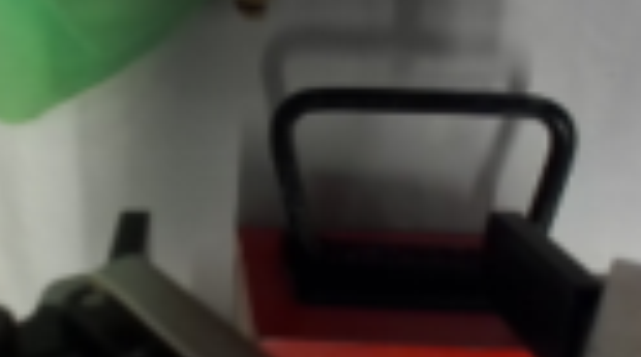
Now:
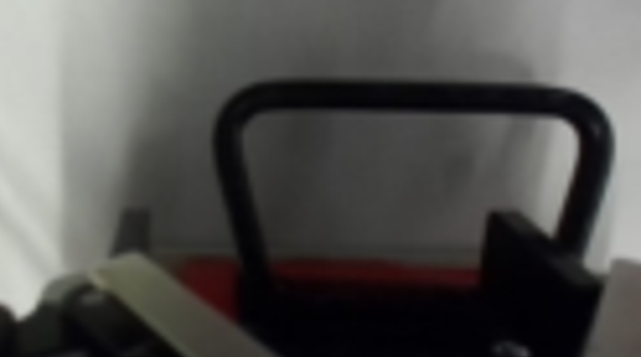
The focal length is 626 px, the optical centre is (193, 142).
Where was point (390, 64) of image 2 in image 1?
[375, 219]
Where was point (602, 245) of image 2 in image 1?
hidden
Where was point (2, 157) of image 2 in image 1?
hidden
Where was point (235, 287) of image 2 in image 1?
out of view
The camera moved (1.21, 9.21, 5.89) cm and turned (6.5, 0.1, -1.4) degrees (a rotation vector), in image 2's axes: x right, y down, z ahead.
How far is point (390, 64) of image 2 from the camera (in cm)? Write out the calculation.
In image 1: (375, 219)
Lens distortion: small
With the camera's turn undone = (375, 219) rotated by (-6.5, -0.1, 1.4) degrees = (375, 297)
Parallax in y = 297 - 64 = 233 px
Pixels from centre = 297 - 142 = 155 px
Depth = (focal length * move down - pixels from centre * move ahead) / parallax = (626 * 9.21 - 155 * 5.89) / 233 = (5765.46 - 912.95) / 233 = 4852.51 / 233 = 20.8 cm
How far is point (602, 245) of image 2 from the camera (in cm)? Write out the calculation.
In image 1: hidden, so can't triangulate
Depth by eye ~ 21.9 cm
